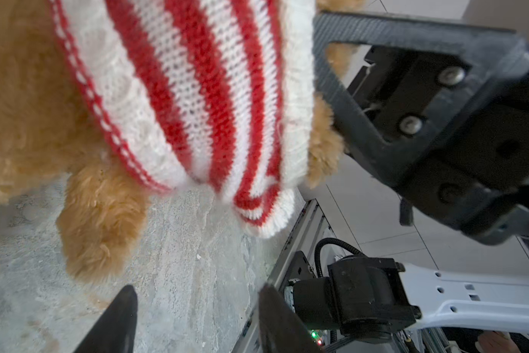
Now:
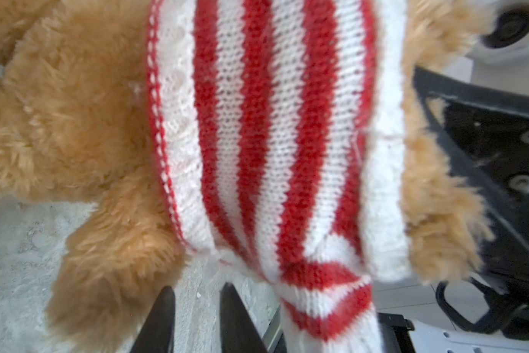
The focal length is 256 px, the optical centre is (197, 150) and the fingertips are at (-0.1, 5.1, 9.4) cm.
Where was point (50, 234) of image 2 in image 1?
[41, 206]
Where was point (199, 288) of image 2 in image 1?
[198, 250]
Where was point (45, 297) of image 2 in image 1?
[43, 268]
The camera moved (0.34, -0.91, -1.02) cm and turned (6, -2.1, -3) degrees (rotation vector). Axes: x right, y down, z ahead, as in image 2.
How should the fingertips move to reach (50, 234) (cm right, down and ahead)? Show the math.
In image 1: (41, 206)
Lens distortion: small
Corrected for the turn = (41, 206) rotated by (-6, 2.1, 3) degrees = (46, 225)
Parallax in y = 225 − 234 = -9 px, too small to triangulate
Depth ≈ 22.5 cm
Right of the camera ≈ -12.8 cm
Down from the camera ≈ 6.9 cm
From the fingertips = (right, down, depth) − fingertips = (-12.8, 6.9, 22.5) − (-0.1, 5.1, 9.4) = (-12.7, 1.8, 13.1) cm
Between the fingers? no
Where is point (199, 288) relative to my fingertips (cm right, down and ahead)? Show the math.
In image 1: (198, 250)
Lens distortion: small
Corrected for the turn = (198, 250) rotated by (-6, 2.1, 3) degrees = (201, 283)
Parallax in y = 283 − 288 = -5 px, too small to triangulate
Depth ≈ 31.1 cm
Right of the camera ≈ 0.3 cm
Down from the camera ≈ 15.6 cm
From the fingertips = (right, down, depth) − fingertips = (0.3, 15.6, 31.1) − (-0.1, 5.1, 9.4) = (0.4, 10.5, 21.7) cm
Between the fingers? no
